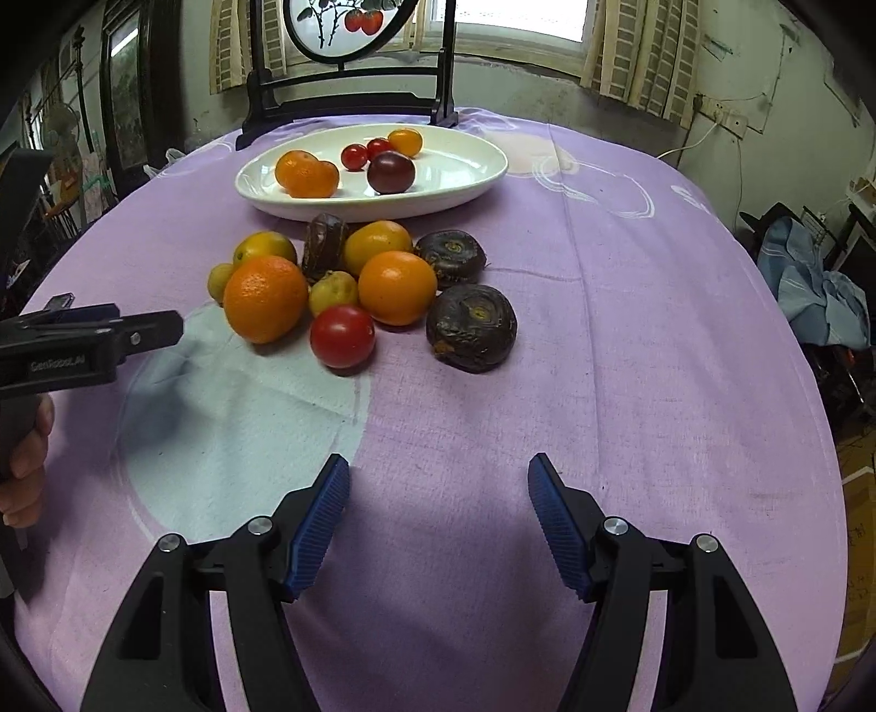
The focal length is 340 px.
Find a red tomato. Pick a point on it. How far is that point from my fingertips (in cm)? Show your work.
Where the fingertips would meet: pixel (442, 466), depth ≈ 12.9 cm
Red tomato: pixel (343, 336), depth ≈ 14.1 cm
Forward = object depth − fingertip depth = 14.1 − 12.9 = 1.2 cm
Right of the fingertips ≈ -4.3 cm
Down from the fingertips ≈ -5.3 cm
Straight-line distance = √(forward² + right² + down²) = √(1.2² + (-4.3)² + (-5.3)²) = 6.9 cm
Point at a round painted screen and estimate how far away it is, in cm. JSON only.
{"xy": [351, 104], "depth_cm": 40.3}
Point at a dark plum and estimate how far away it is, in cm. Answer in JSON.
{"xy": [390, 173], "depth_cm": 22.8}
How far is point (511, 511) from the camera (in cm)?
12.1
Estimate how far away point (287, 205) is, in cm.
19.0
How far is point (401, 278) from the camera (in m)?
0.155
